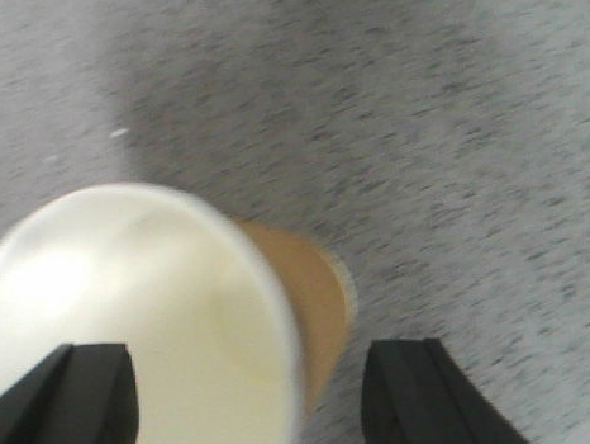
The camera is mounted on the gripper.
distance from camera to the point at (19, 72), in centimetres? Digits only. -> 31.1
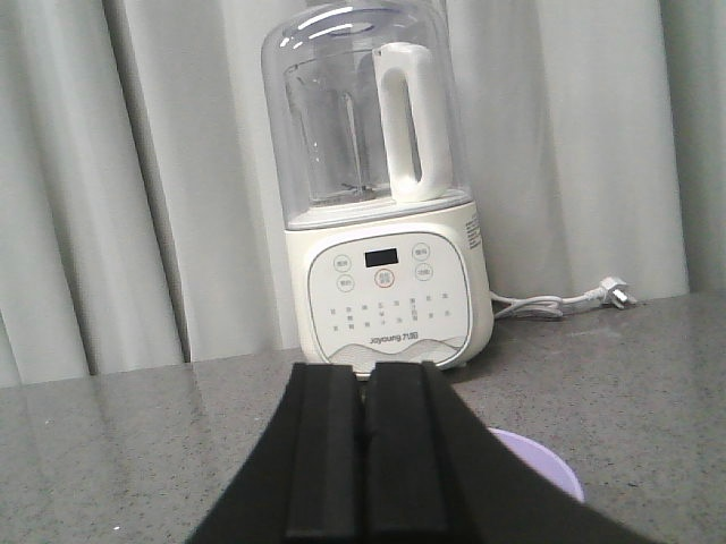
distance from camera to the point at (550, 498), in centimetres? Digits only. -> 6.9
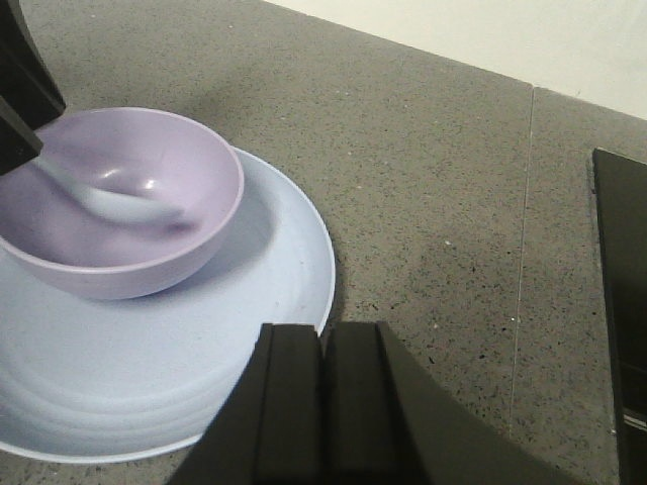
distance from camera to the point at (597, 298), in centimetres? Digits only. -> 36.0
